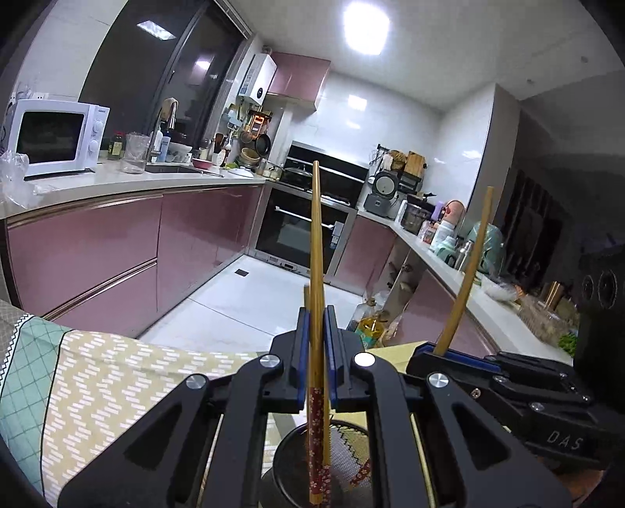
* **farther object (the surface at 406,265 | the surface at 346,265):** the surface at 346,265
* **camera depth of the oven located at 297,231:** 7.5 feet
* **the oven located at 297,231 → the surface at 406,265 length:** 3.7 feet
